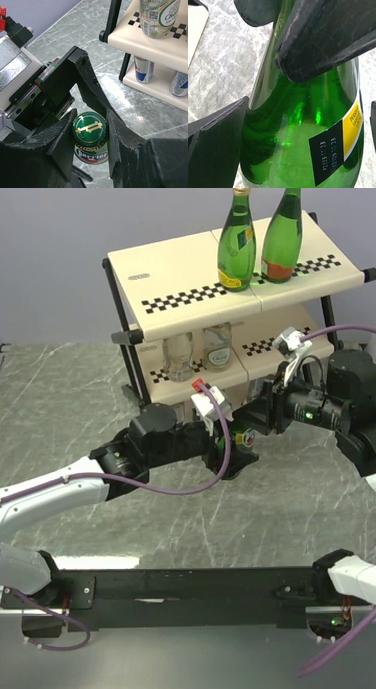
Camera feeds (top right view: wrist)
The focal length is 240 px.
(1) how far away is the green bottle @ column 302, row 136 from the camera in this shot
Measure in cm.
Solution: about 8.8cm
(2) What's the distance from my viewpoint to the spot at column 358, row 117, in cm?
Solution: about 9.4cm
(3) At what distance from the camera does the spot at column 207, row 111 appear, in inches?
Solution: about 17.3in
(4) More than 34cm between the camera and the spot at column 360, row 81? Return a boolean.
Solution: true
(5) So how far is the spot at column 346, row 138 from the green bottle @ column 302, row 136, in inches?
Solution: about 0.7in
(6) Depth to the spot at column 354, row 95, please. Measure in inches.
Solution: about 3.5in
